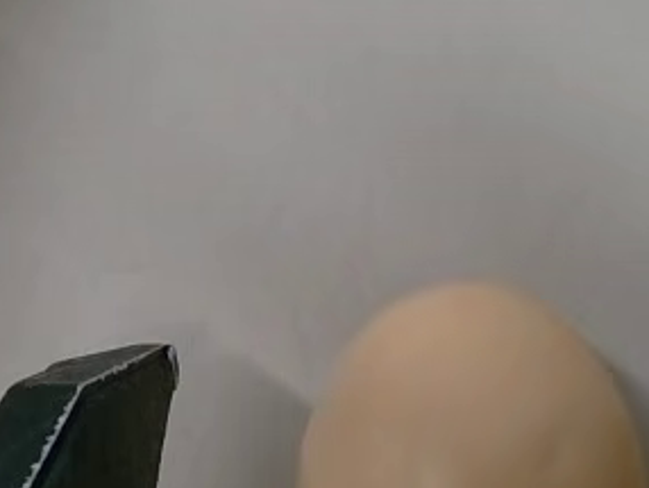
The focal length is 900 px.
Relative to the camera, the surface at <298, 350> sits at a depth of 12.2 cm.
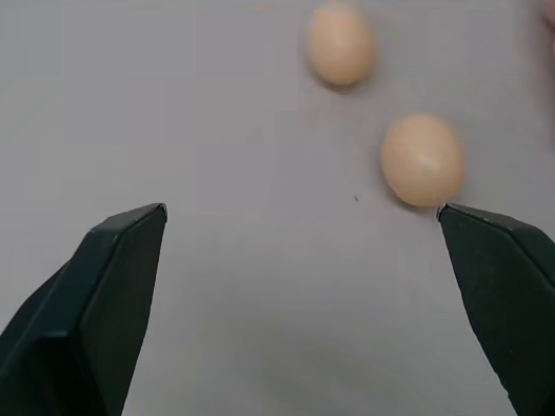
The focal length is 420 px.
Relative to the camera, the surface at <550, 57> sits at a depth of 28.0 cm.
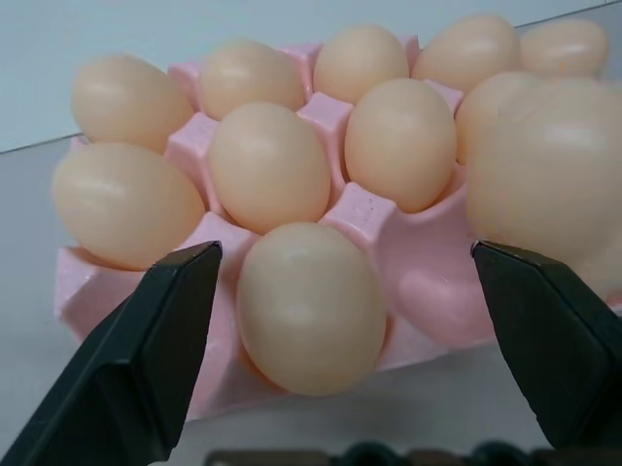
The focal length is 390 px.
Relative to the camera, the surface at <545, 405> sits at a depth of 7.3 cm.
